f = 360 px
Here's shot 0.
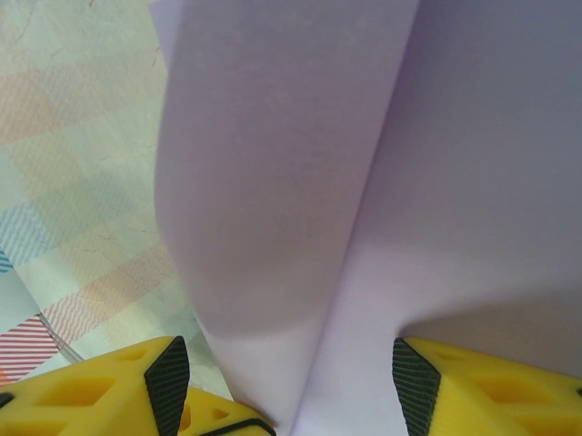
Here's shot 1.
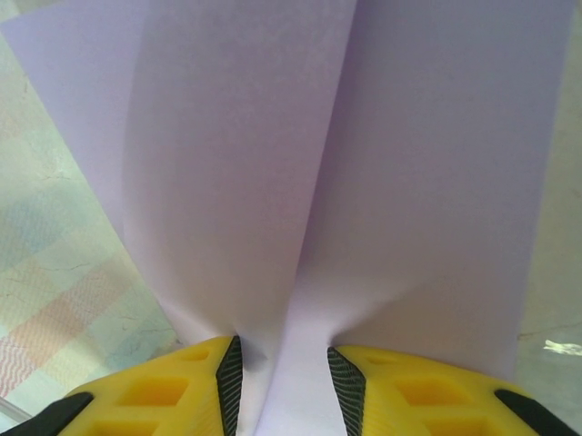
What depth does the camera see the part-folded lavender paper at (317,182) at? 6.5 cm.
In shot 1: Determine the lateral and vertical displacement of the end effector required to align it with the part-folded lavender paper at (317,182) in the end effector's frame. Right by 0.4 cm, then up by 5.0 cm.
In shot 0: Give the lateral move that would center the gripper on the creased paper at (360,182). Right by 1.4 cm.
